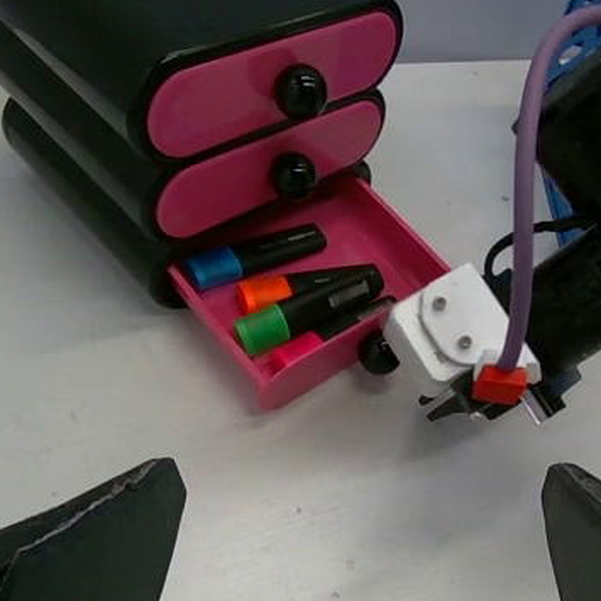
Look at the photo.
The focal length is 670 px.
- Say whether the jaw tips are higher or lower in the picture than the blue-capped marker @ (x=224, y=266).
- Lower
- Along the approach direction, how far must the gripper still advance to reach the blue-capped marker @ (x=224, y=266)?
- Approximately 27.2 centimetres
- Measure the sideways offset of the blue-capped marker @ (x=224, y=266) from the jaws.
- Left 10.4 centimetres
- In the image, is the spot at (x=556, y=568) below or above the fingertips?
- Below
